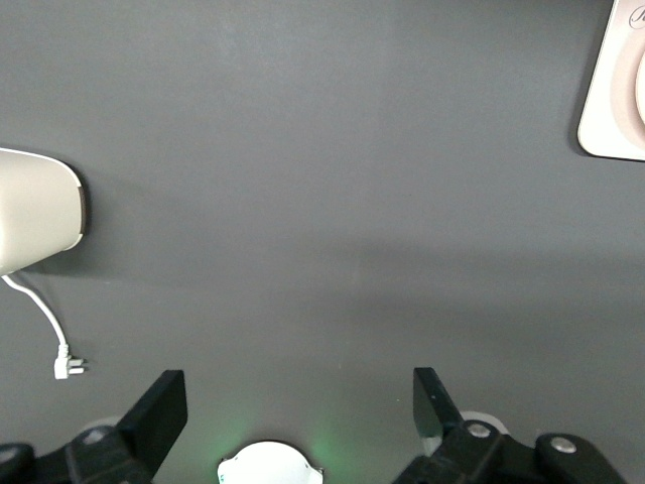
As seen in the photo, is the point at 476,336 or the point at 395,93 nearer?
the point at 395,93

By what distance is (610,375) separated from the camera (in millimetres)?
640

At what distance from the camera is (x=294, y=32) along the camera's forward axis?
1.635 ft

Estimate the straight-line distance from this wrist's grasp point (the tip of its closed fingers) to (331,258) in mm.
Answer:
426

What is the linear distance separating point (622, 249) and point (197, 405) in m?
0.72

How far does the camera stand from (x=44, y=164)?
512mm

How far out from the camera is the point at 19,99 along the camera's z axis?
52.7 cm

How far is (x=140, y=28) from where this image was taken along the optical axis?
0.50 metres

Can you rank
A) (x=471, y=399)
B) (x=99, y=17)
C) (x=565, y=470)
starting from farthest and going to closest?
1. (x=471, y=399)
2. (x=99, y=17)
3. (x=565, y=470)

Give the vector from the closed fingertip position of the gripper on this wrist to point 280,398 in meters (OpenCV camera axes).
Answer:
(-0.066, 0.197, 0.499)

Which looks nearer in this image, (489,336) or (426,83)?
(426,83)

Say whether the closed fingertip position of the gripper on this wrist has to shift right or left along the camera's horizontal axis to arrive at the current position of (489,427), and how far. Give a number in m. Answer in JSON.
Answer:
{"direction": "right", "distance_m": 0.055}

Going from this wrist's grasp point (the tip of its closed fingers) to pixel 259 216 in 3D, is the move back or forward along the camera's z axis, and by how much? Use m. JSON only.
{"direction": "forward", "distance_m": 0.406}

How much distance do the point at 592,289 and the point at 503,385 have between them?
8.17 inches

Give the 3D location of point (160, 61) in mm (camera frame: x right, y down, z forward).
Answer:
(-217, -244, 510)

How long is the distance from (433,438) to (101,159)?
22.92 inches

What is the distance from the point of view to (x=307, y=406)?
668mm

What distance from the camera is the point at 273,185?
556 mm

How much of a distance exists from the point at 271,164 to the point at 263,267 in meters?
0.15

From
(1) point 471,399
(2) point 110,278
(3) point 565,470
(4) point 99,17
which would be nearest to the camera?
(3) point 565,470

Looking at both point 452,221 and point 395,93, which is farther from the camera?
point 452,221

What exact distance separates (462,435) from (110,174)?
0.59m

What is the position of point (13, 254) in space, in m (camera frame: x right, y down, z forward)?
(-0.356, 0.009, 0.441)

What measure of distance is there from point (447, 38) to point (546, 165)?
0.22 m

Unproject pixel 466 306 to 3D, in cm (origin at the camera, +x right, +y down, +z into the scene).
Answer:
(21.9, 9.3, 60.8)

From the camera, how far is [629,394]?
650 mm

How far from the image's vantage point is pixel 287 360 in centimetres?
64.1
